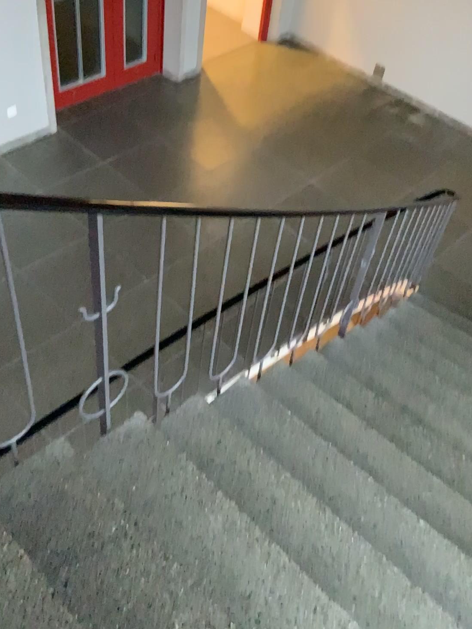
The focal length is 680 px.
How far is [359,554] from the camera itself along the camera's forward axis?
2.24m

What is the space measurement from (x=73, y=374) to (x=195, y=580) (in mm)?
2836

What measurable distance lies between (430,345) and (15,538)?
10.0 ft

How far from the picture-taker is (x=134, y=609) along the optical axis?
1714 millimetres

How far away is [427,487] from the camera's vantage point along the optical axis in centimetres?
278

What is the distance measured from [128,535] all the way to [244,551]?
36 cm

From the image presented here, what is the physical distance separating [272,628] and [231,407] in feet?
3.22

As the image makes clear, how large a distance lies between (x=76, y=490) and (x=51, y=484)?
0.07m

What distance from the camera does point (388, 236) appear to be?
12.4 ft

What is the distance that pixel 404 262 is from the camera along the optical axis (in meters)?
4.15

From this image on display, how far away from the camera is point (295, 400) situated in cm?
295

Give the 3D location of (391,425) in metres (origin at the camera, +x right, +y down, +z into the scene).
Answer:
(0.71, 0.50, 3.12)

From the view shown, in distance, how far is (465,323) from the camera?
492 centimetres

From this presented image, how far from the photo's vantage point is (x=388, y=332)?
409cm

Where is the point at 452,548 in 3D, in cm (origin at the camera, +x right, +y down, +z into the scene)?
(78, 83, 248)

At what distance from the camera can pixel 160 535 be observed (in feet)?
6.36

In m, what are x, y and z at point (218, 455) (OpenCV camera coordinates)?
(-0.06, 0.48, 2.38)
